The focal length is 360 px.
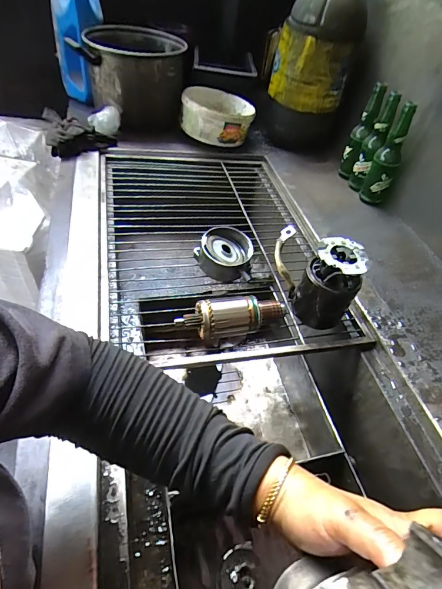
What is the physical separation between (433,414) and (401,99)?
24.52 inches

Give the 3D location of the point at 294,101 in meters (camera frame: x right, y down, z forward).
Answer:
(0.182, -0.481, 0.884)

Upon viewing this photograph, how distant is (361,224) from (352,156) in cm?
20.9

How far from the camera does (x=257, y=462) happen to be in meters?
0.264

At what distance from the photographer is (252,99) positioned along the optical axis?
1.090 m

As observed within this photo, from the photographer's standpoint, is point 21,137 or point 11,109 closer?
point 21,137

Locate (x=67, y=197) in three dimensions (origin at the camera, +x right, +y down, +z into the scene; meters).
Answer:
(-0.316, -0.200, 0.729)

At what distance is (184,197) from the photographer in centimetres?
80.7

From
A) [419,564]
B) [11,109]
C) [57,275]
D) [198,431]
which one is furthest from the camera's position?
[11,109]

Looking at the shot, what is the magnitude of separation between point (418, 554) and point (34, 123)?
1.609 metres

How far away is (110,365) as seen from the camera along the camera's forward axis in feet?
0.922

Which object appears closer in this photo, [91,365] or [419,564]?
[419,564]

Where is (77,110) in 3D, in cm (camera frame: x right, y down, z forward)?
(-41.3, -53.0, 102.5)

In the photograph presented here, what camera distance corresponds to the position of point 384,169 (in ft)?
2.563

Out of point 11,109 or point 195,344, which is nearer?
point 195,344

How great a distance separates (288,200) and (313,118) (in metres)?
0.286

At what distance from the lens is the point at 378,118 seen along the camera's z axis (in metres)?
0.784

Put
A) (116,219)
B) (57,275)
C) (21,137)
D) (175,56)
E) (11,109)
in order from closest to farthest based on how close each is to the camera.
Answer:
1. (57,275)
2. (116,219)
3. (175,56)
4. (21,137)
5. (11,109)

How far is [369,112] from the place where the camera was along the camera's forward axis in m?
0.807

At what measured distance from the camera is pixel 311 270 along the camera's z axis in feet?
1.794

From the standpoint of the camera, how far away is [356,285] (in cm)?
53.4

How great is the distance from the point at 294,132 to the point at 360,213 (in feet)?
1.077

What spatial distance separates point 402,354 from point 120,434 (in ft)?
1.518
